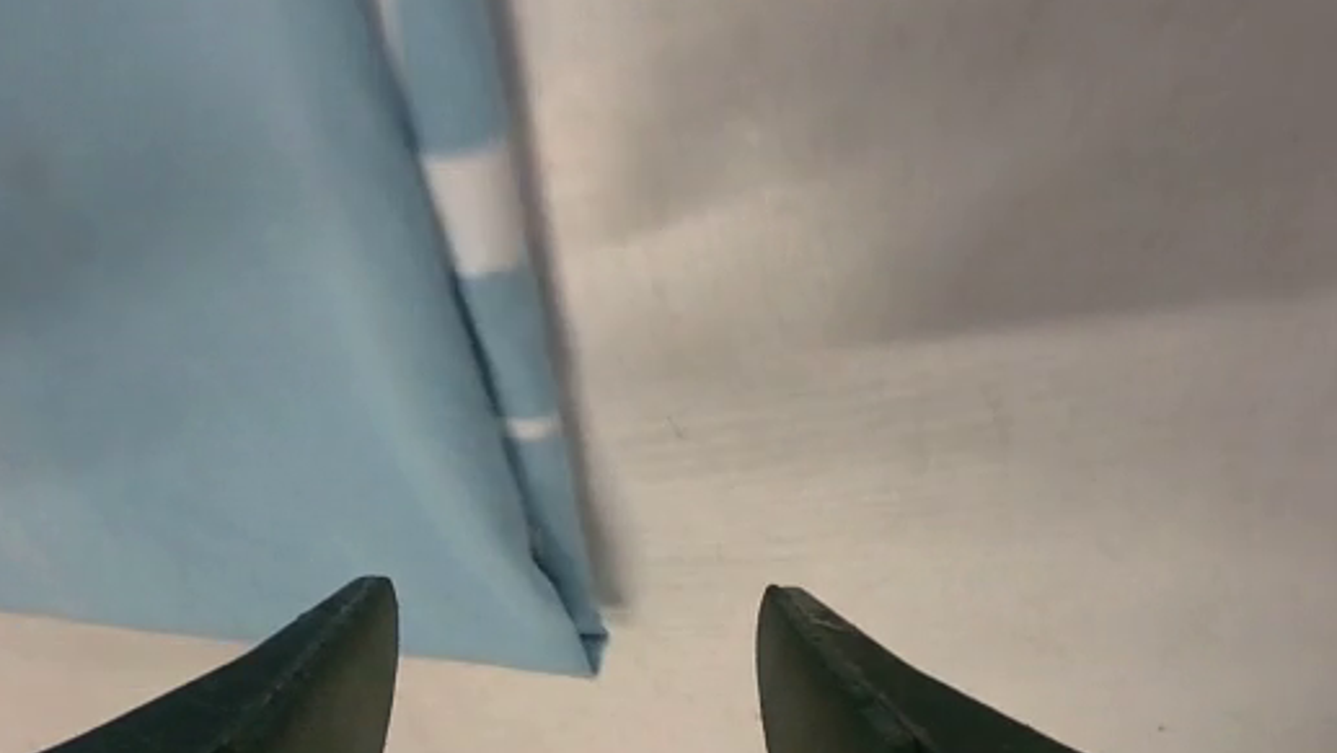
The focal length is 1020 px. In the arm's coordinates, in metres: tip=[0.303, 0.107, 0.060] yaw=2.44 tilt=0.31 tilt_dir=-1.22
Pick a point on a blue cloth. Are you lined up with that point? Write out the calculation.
Blue cloth: at (138, 355)
Going straight down, the gripper lands at: (661, 379)
Offset right in the image ≈ -0.119 m
Offset up in the image ≈ -0.017 m, ignoring height (the point only appears above the landing spot because of the viewpoint)
Image right, in the arm's axes = (cos(yaw), sin(yaw)) = (cos(2.44), sin(2.44)) = (-0.764, 0.645)
Image up, in the arm's axes = (-sin(yaw), cos(yaw)) = (-0.645, -0.764)
Move = offset right · image right + offset up · image up = -0.119 · (-0.764, 0.645) + (-0.017) · (-0.645, -0.764) = (0.102, -0.064) m
New position = tip + move = (0.303, 0.107) + (0.102, -0.064) = (0.405, 0.043) m
Distance to move = √(0.102² + (-0.064)²) = 0.120 m
Lined up (within 0.02 m)? 0.120 ≥ 0.02, so no
